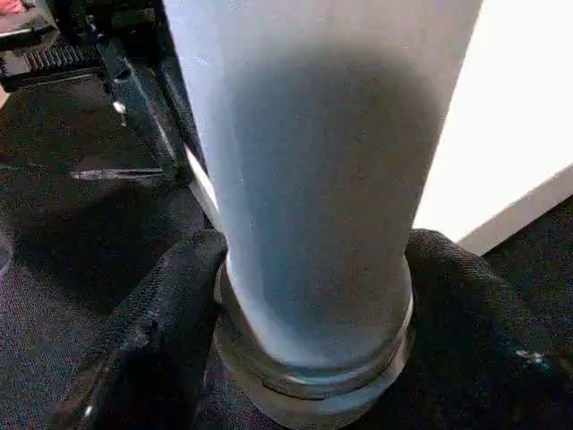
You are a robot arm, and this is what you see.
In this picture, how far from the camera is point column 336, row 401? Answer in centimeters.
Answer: about 8.8 centimeters
